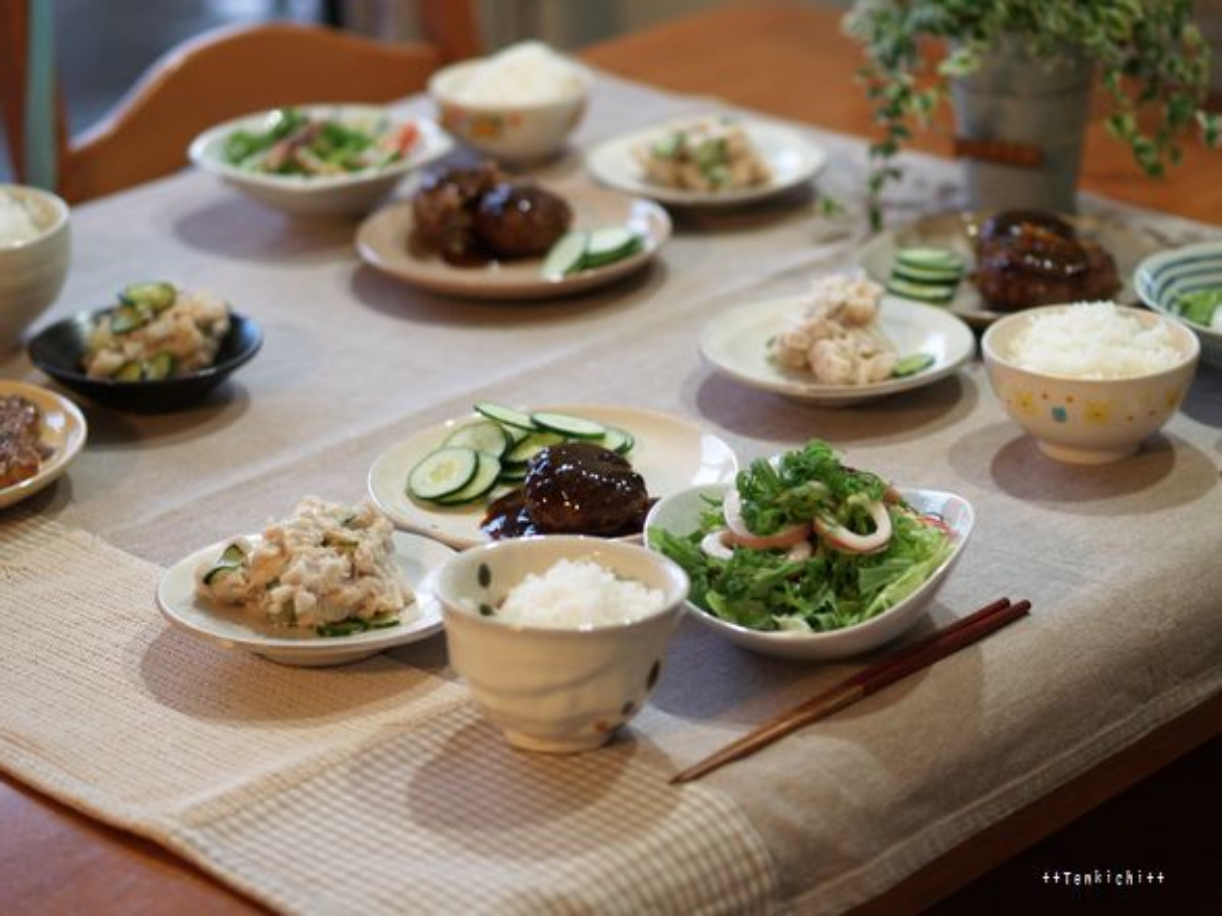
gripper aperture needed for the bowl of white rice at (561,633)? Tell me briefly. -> The bowl of white rice at (561,633) measures 0.11 m across.
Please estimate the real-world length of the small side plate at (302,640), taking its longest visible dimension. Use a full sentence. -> The estimate for the length of the small side plate at (302,640) is 0.14 m.
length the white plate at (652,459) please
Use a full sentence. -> The longest measurement of the white plate at (652,459) is around 0.21 m.
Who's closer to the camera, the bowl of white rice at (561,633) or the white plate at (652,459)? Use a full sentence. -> The bowl of white rice at (561,633) and the white plate at (652,459) differ in depth, and the closer of them is the bowl of white rice.
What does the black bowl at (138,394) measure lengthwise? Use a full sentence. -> The real-world length of the black bowl at (138,394) comes to approximately 0.14 m.
